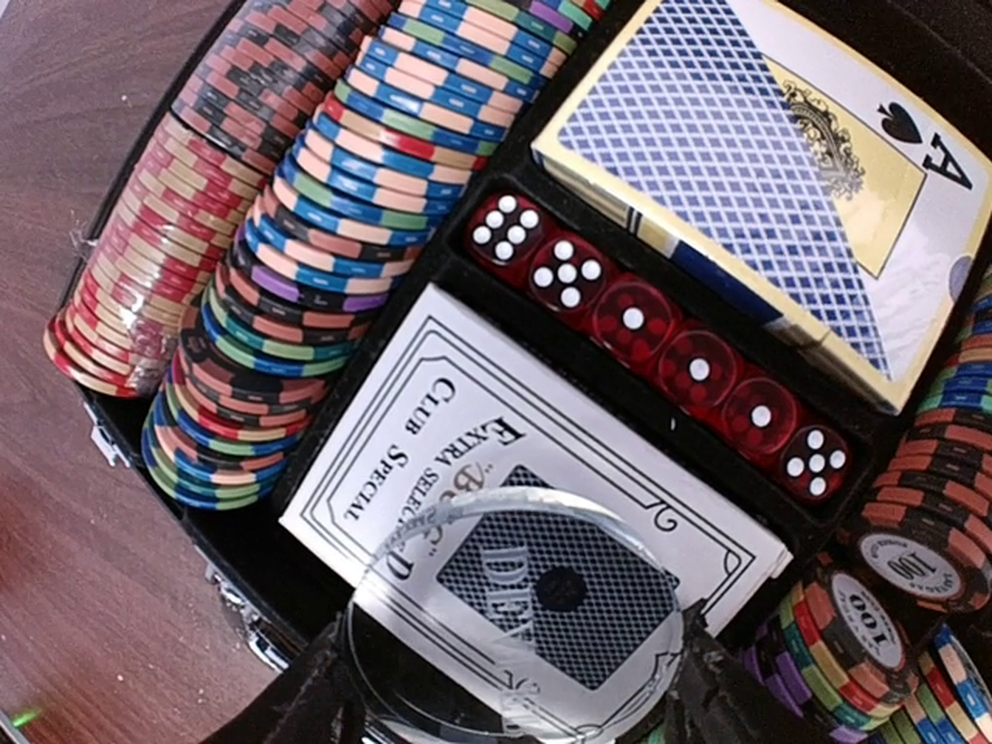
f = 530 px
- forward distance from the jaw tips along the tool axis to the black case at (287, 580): 1.5 cm
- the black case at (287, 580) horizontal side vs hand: left
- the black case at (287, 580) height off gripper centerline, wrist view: 0.1 cm up
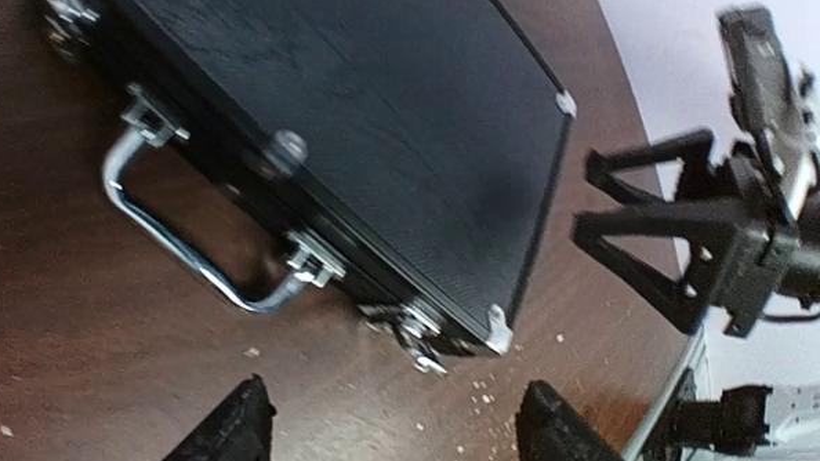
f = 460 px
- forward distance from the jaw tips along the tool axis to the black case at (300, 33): 13.1 cm
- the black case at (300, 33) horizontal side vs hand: left
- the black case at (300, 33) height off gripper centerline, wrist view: 6.0 cm up
